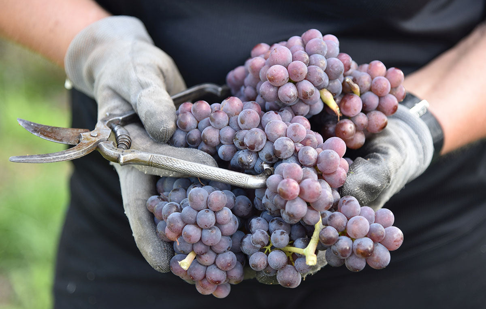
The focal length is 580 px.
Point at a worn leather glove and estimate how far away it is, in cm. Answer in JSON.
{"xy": [138, 90], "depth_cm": 42.1}
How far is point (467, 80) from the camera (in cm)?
48.8
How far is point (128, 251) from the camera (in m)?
0.524
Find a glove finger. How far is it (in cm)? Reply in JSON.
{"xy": [143, 216], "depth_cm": 39.6}
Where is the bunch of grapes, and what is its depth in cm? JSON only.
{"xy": [320, 84], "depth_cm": 38.0}
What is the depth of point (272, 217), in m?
0.366
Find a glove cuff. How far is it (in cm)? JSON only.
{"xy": [96, 42], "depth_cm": 47.6}
